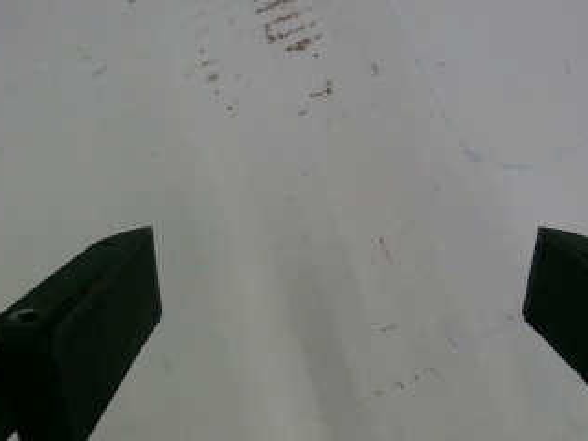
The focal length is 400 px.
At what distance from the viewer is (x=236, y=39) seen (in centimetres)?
24.0

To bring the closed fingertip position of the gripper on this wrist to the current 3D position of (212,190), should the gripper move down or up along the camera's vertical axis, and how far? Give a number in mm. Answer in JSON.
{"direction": "up", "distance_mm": 23}

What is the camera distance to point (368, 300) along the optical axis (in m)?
0.204

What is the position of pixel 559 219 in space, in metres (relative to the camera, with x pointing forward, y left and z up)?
(0.210, -0.143, 0.001)

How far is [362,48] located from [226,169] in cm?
10.9

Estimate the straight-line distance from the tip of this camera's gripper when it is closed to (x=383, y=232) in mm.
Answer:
106

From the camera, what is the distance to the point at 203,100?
0.761 ft

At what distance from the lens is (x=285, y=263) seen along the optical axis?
0.209m

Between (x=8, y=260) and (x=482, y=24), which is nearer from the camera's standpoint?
(x=8, y=260)

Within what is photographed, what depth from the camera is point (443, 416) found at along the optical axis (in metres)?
0.190

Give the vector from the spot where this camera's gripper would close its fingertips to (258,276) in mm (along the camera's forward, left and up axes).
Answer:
(96, 30, -23)

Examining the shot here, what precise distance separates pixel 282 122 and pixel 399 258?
0.100 metres

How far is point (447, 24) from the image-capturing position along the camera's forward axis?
0.784 feet

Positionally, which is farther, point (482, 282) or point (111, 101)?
point (111, 101)

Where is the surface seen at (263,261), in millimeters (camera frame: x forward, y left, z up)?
(210, 16, -22)

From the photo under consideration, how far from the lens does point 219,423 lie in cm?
19.3

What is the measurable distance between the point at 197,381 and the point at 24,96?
7.54 inches

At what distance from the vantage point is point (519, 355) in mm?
195

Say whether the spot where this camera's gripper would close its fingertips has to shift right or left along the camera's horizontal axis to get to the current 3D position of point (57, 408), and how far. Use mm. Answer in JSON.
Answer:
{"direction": "left", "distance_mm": 48}

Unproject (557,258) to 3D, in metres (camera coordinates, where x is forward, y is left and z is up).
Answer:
(0.080, -0.054, -0.008)

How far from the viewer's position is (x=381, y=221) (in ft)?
0.698

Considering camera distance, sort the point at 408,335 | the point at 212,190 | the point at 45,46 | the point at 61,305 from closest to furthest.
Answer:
the point at 61,305 < the point at 408,335 < the point at 212,190 < the point at 45,46

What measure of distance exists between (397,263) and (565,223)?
94 mm

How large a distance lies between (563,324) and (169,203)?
0.187m

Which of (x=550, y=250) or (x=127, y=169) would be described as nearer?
(x=550, y=250)

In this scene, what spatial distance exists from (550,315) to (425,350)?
0.122 meters

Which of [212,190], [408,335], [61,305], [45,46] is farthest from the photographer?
[45,46]
